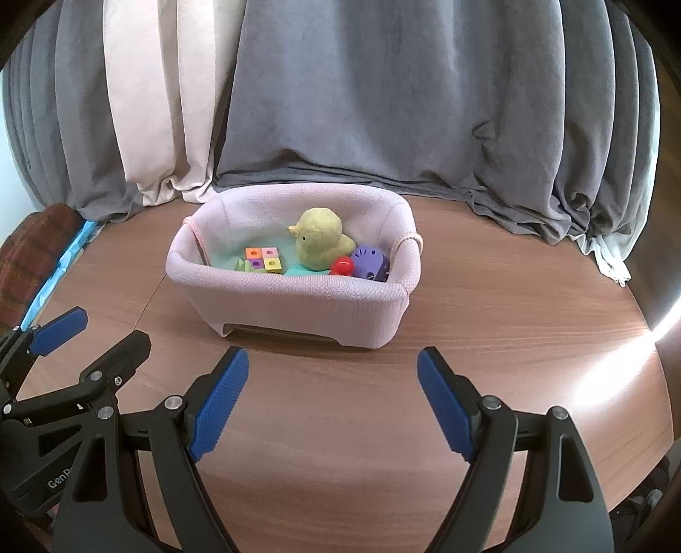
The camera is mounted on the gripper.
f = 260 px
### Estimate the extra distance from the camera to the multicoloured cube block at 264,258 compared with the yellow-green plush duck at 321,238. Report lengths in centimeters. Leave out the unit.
5.7

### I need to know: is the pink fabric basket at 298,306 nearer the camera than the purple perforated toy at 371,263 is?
Yes

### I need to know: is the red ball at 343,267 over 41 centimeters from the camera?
No

